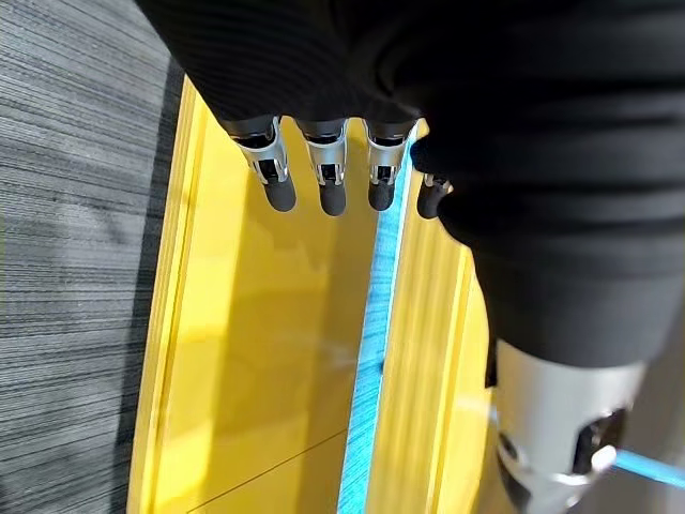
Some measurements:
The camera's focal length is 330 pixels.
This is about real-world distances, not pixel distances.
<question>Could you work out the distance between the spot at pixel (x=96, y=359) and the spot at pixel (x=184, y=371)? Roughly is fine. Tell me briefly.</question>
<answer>Roughly 6 in in a straight line.</answer>
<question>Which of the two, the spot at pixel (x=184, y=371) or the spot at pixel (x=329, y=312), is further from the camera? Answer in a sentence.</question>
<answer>It would be the spot at pixel (x=329, y=312).</answer>
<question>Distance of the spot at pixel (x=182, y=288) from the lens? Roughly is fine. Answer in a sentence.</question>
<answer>The spot at pixel (x=182, y=288) sits about 15 in away.</answer>
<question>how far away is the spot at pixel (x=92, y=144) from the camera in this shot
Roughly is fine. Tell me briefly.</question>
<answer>Roughly 17 in.</answer>
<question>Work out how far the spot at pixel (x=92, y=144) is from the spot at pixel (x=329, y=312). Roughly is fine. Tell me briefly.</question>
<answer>Somewhere around 17 in.</answer>
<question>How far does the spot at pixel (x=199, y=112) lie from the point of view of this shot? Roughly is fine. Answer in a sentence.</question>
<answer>The spot at pixel (x=199, y=112) sits about 15 in away.</answer>
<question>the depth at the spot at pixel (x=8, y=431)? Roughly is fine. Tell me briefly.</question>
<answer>Roughly 15 in.</answer>
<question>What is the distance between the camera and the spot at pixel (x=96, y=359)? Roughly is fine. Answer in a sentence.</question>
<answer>It's 18 in away.</answer>
